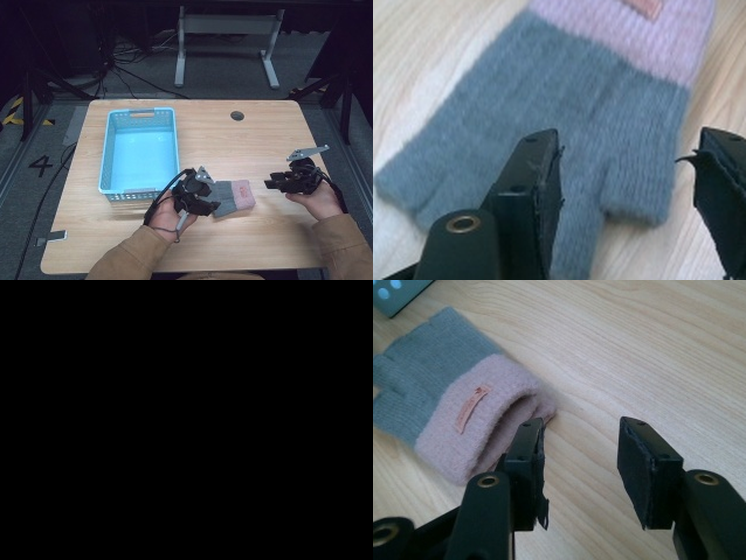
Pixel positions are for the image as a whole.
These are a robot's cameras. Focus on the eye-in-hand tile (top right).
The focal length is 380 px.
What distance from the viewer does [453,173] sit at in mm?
169

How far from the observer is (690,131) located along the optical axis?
0.617ft

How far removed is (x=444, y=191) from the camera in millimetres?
165

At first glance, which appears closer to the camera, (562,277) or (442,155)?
(562,277)

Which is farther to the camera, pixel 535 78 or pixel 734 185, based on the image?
pixel 535 78

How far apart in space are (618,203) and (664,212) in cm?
2.0

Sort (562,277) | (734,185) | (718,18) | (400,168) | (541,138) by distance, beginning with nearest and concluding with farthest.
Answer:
(734,185), (541,138), (562,277), (400,168), (718,18)

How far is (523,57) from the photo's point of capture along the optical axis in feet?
0.585

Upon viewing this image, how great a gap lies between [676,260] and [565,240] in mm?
51

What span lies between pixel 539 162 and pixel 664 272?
0.098m

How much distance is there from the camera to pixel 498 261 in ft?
0.218

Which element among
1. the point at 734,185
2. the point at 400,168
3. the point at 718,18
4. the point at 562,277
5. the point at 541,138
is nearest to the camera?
the point at 734,185

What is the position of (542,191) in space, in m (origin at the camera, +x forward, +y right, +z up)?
(0.085, -0.003, -0.011)

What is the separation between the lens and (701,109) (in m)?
0.193

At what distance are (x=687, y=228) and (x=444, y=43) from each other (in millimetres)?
152

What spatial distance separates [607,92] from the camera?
16.9cm

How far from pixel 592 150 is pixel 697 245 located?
64 millimetres

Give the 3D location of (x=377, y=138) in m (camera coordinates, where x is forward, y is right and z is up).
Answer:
(0.183, -0.081, 0.000)

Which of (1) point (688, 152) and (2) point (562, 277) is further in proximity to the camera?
(1) point (688, 152)

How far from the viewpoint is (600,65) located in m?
0.168

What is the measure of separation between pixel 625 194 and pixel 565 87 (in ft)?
0.177

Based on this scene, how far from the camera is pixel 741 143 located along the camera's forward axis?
95mm

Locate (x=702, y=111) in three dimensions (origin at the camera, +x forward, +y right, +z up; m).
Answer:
(0.193, 0.075, 0.015)
